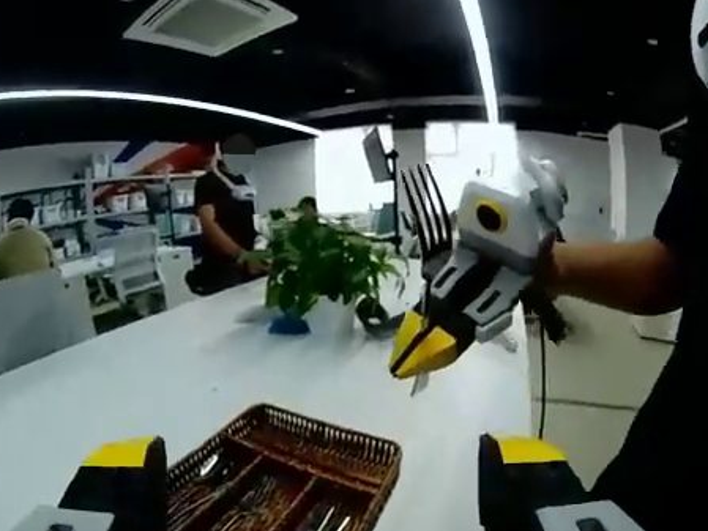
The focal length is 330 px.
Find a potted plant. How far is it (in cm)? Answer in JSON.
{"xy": [327, 267], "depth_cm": 77.1}
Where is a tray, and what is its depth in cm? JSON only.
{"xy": [295, 479], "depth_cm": 39.4}
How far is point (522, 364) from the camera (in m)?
0.678
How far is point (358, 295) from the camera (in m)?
0.928
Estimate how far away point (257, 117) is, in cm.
443.4
